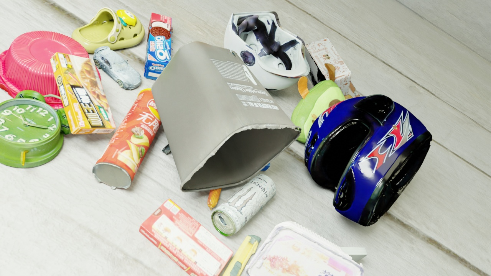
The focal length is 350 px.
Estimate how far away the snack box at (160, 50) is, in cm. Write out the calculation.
Edges: (162, 15), (156, 79)
Physical size parallel to the image plane ≈ 16.4 cm
Size in the image = √((162 - 156)² + (79 - 15)²) = 64 px
Distance = focal length × physical size / size in the image = 350 × 16.4 / 64 = 89.7 cm
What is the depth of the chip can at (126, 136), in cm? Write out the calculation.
Edges: (151, 92), (97, 180)
Physical size parallel to the image plane ≈ 19.7 cm
Size in the image = √((151 - 97)² + (180 - 92)²) = 103 px
Distance = focal length × physical size / size in the image = 350 × 19.7 / 103 = 66.9 cm
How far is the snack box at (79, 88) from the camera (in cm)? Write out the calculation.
Edges: (70, 54), (94, 133)
Physical size parallel to the image plane ≈ 15.0 cm
Size in the image = √((94 - 70)² + (133 - 54)²) = 83 px
Distance = focal length × physical size / size in the image = 350 × 15.0 / 83 = 63.3 cm
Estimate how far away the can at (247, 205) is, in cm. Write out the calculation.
Edges: (215, 228), (273, 181)
Physical size parallel to the image plane ≈ 14.7 cm
Size in the image = √((273 - 215)² + (228 - 181)²) = 75 px
Distance = focal length × physical size / size in the image = 350 × 14.7 / 75 = 68.6 cm
